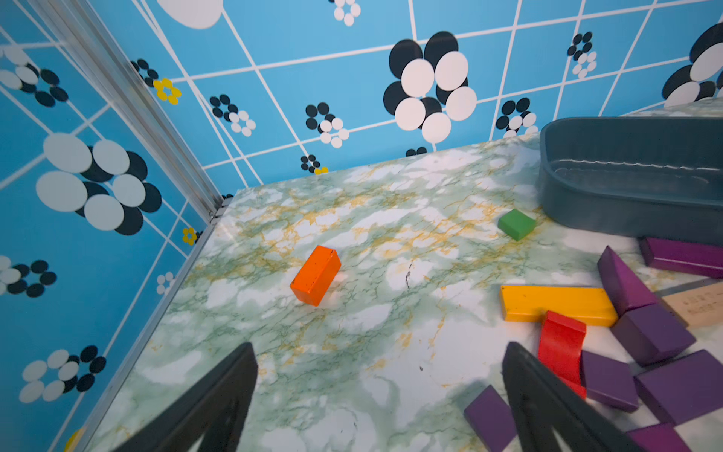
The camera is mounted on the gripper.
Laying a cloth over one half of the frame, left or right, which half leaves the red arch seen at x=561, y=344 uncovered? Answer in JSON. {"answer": "left"}
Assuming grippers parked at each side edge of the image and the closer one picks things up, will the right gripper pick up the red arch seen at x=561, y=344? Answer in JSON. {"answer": "yes"}
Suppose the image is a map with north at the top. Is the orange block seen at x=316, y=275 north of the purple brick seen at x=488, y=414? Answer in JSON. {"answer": "yes"}
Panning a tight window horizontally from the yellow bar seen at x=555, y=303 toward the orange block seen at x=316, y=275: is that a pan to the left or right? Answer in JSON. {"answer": "left"}
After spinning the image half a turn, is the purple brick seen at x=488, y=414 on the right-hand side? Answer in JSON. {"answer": "no"}
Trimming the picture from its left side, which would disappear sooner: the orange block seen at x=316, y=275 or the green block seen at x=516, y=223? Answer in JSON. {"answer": "the orange block"}
